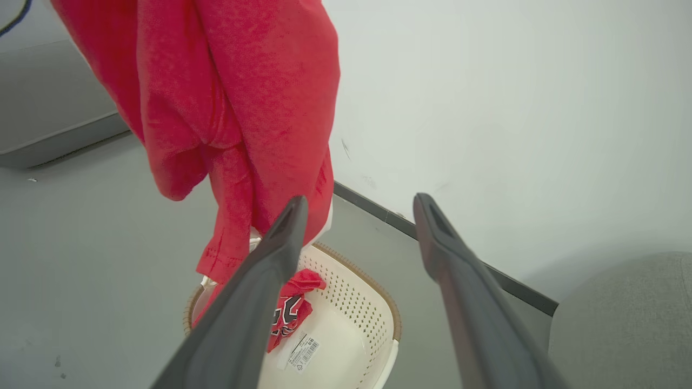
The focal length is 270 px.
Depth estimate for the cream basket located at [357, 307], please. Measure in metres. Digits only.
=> 0.488
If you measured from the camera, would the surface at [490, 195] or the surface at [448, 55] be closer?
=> surface at [448, 55]
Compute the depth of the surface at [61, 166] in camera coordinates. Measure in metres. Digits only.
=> 0.791
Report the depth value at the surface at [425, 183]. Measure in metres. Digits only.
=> 0.594
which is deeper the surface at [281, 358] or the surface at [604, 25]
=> surface at [281, 358]
